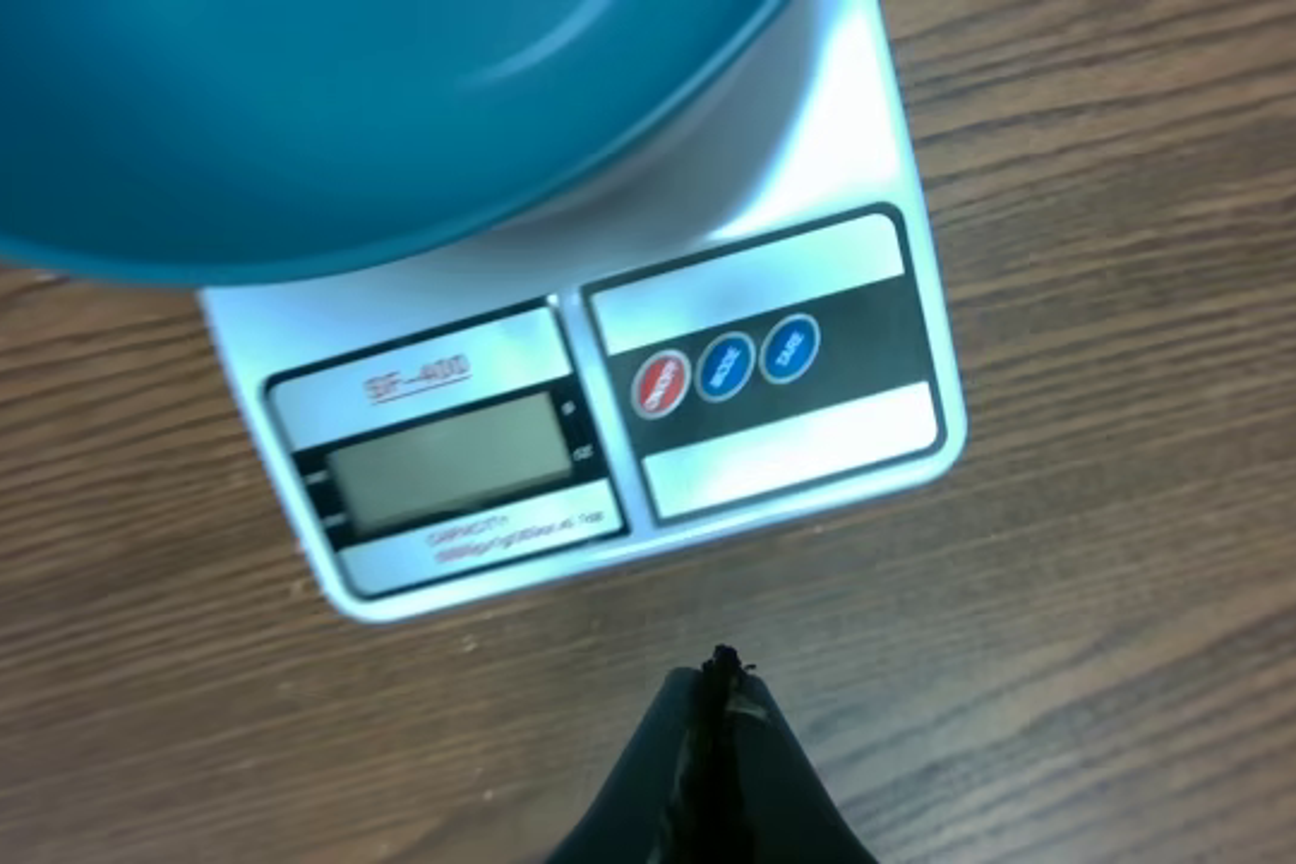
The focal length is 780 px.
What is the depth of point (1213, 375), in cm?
18.4
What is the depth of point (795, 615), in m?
0.195
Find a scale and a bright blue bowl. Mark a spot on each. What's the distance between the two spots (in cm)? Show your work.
Scale: pixel (644, 375), depth ~ 16.8 cm
Bright blue bowl: pixel (212, 142), depth ~ 13.4 cm
Difference across the image ~ 8.1 cm
Depth difference = 16.8 - 13.4 = 3.4 cm
Distance = sqrt(difference across the image**2 + depth difference**2) = sqrt(8.1**2 + 3.4**2) = 8.8 cm
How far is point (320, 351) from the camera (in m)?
0.166
